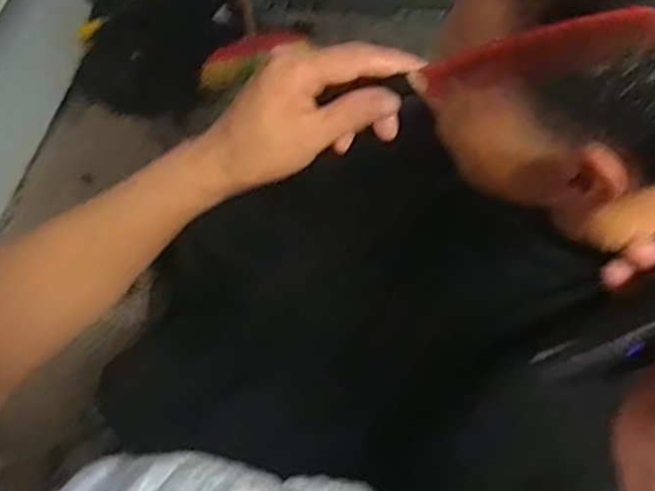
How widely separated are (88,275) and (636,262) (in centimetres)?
29.6

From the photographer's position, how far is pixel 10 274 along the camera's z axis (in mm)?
356

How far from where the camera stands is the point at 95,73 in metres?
1.77

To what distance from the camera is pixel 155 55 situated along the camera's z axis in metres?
1.82

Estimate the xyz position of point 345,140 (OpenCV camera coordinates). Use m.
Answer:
(0.010, -0.062, 0.362)

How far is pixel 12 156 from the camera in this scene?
5.752 ft

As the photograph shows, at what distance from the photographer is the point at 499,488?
551 mm

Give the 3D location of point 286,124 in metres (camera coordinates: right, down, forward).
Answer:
(-0.022, -0.066, 0.332)

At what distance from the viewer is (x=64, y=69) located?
5.630ft

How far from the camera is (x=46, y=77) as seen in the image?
1699mm

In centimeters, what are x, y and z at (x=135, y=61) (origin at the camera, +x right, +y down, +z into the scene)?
(-57.5, -55.0, 180.2)

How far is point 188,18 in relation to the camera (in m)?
1.78

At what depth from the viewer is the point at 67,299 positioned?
370 millimetres

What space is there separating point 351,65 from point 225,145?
8.0 centimetres
